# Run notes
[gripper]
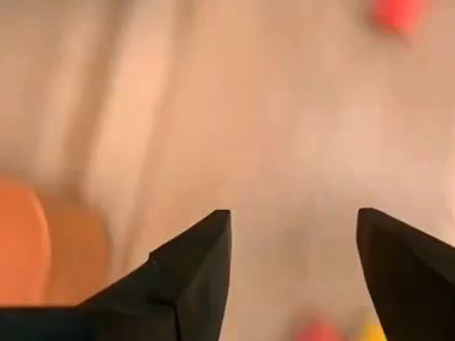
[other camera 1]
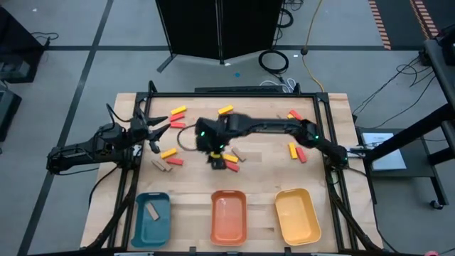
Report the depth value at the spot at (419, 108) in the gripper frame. 9.1 inches
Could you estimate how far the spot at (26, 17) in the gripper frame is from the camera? 12.3 inches
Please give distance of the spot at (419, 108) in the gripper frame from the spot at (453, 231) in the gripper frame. 3.0 inches
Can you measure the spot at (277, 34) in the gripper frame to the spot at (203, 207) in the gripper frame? 4.9 inches
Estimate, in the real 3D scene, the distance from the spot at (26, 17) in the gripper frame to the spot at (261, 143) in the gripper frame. 8.5 inches
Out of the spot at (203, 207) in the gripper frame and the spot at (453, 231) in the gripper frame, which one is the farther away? the spot at (203, 207) in the gripper frame
